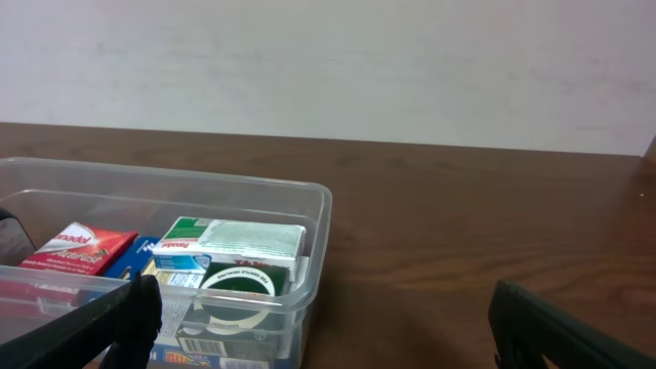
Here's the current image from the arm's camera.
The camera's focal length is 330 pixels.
### How far should I advance the hand so its fingertips are level with the container seen at 119,198? (in centimeters) Format: JSON
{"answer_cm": 20.7}

### In which direction and by how much should the end effector translate sideways to align with the container seen at 119,198? (in centimeters) Format: JSON Count right as positive.
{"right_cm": -19.7}

